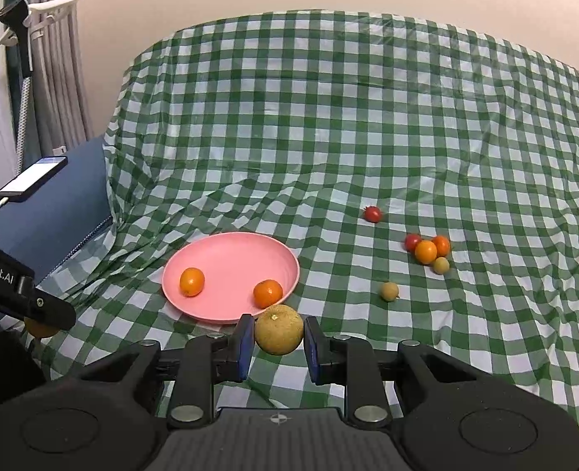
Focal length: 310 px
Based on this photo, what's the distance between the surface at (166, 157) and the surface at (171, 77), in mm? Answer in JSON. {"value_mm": 224}
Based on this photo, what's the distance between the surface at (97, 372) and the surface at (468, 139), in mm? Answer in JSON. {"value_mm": 754}
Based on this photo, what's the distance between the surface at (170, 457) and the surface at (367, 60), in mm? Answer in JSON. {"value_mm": 794}
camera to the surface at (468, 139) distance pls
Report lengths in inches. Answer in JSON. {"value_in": 23.8}
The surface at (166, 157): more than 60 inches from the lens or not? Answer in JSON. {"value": false}
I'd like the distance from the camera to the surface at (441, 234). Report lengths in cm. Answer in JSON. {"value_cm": 54.7}
